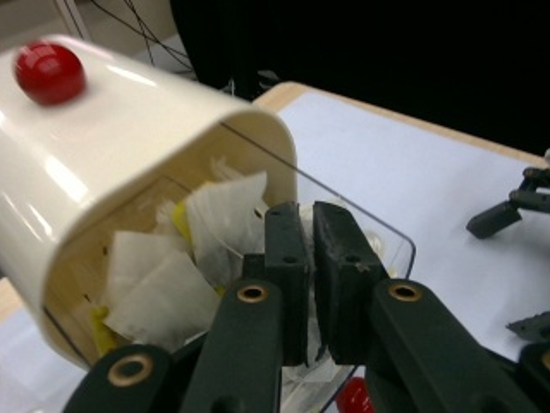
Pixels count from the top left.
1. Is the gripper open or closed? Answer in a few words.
Nearly closed
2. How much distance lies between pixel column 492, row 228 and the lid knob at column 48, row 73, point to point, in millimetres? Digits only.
345
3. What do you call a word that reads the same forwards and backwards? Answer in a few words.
A palindrome
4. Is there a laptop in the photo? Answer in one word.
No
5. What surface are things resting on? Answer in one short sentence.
They are on a table with a white covering and a light wooden edge.
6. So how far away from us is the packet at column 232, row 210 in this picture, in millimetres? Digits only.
153
